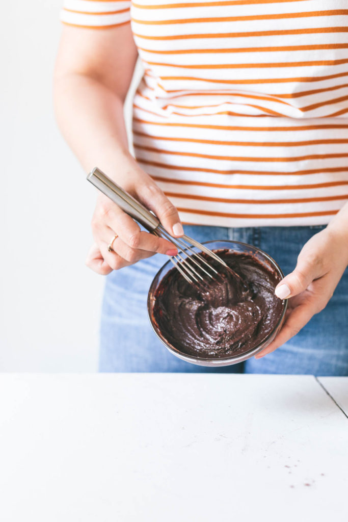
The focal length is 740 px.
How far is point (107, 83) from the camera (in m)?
1.10
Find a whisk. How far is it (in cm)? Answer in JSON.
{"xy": [154, 225], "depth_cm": 89.1}
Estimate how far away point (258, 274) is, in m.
0.94
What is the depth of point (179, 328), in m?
0.92
